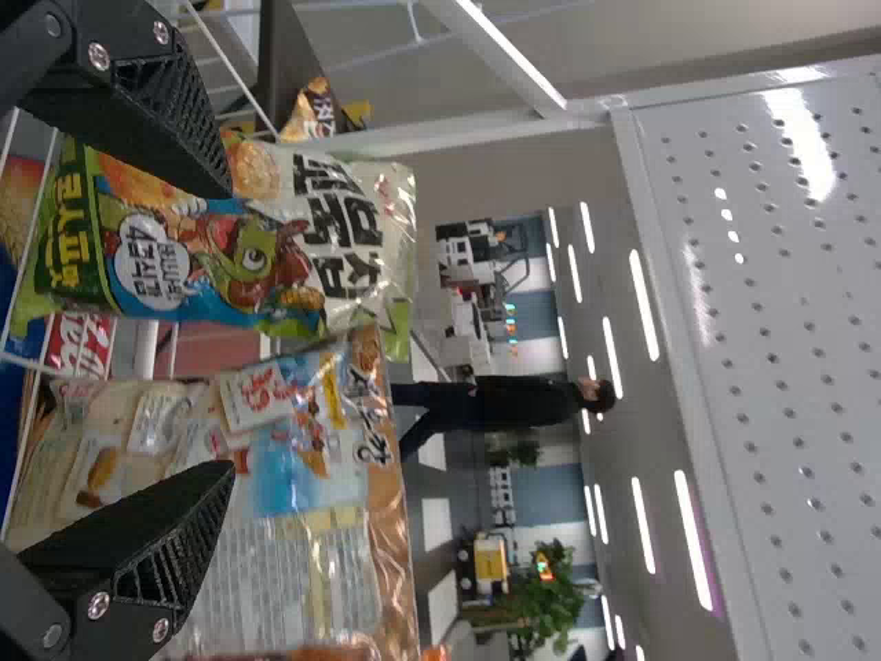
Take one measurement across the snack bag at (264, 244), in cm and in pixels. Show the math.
True span: about 21.7 cm
Opposite edges: (36, 231), (413, 254)
Span in the image = sqrt((413 - 36)^2 + (254 - 231)^2) = 378 px
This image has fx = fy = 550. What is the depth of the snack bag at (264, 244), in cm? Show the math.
Distance = focal length * true span / span in the image = 550 * 21.7 / 378 = 31.6 cm
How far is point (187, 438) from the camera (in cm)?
25.0
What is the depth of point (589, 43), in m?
1.68
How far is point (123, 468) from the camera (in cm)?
24.3
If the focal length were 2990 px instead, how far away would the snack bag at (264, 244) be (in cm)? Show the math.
Distance = focal length * true span / span in the image = 2990 * 21.7 / 378 = 171.6 cm
